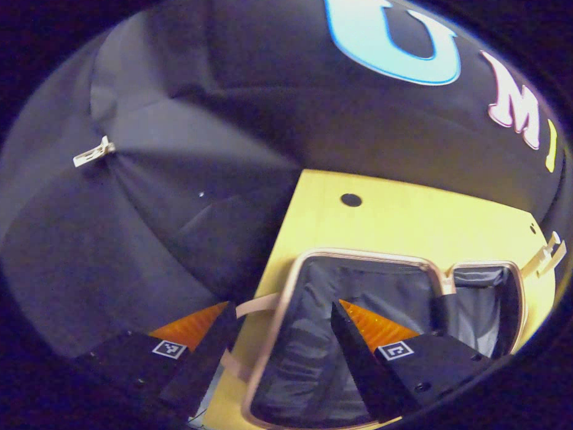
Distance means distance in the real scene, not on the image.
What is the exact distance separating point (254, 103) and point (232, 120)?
0.228 ft

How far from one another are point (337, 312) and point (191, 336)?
101 mm

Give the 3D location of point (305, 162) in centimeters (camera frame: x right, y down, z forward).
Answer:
(4.8, -15.3, 49.6)

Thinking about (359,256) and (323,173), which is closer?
(359,256)

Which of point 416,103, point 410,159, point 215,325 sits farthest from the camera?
point 410,159

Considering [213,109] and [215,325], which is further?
[213,109]

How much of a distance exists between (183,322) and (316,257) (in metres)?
0.23

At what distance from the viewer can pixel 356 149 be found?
42.8 centimetres

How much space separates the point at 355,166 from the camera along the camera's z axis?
47.3cm

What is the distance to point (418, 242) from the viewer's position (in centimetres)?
34.0

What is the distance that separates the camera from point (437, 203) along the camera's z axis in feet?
1.38

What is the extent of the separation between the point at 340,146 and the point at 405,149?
0.531 ft

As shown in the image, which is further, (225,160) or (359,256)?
(225,160)

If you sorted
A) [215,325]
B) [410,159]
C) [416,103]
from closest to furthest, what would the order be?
1. [215,325]
2. [416,103]
3. [410,159]

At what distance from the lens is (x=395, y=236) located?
35.4 centimetres

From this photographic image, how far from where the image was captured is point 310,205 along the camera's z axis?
418 millimetres

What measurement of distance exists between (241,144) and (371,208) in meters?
0.34

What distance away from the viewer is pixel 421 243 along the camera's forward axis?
0.34 m

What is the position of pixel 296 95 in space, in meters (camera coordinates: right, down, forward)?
(0.018, -0.264, 0.321)

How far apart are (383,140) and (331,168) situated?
6.37 inches

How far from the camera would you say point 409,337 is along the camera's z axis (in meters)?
0.08

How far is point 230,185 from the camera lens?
1.618ft

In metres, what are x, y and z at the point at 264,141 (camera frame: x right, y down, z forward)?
(-0.054, -0.197, 0.442)
